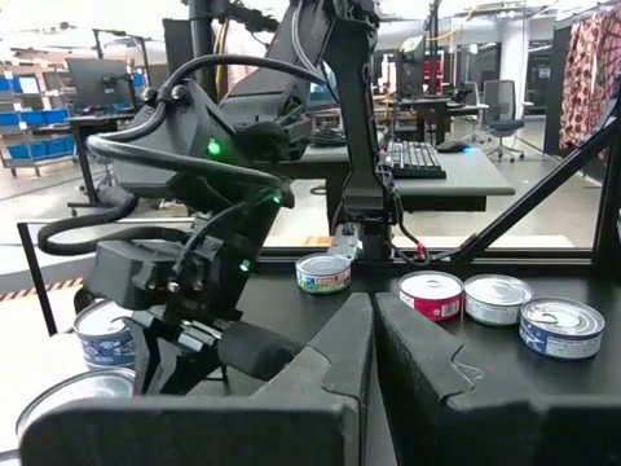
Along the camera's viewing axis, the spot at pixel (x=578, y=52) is 4.15 m out.
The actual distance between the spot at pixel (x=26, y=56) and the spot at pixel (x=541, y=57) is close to 5.66 m.
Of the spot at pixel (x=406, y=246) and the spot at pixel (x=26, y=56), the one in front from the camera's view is the spot at pixel (x=406, y=246).
